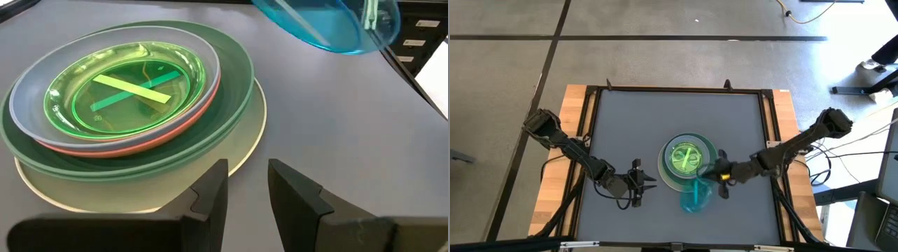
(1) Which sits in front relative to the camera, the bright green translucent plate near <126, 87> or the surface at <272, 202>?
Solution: Of the two, the bright green translucent plate near <126, 87> and the surface at <272, 202>, the one nearest the camera is the surface at <272, 202>.
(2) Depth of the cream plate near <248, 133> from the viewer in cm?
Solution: The distance from the camera to the cream plate near <248, 133> is 23.6 centimetres.
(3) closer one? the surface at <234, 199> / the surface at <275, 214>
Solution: Between the surface at <234, 199> and the surface at <275, 214>, the lens is nearest to the surface at <275, 214>.
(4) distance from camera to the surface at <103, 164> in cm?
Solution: Relative to the camera, the surface at <103, 164> sits at a depth of 18.3 centimetres.
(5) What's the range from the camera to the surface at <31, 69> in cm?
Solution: The camera is separated from the surface at <31, 69> by 22.9 centimetres.
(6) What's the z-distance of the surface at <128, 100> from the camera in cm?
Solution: The camera is separated from the surface at <128, 100> by 23.0 centimetres.
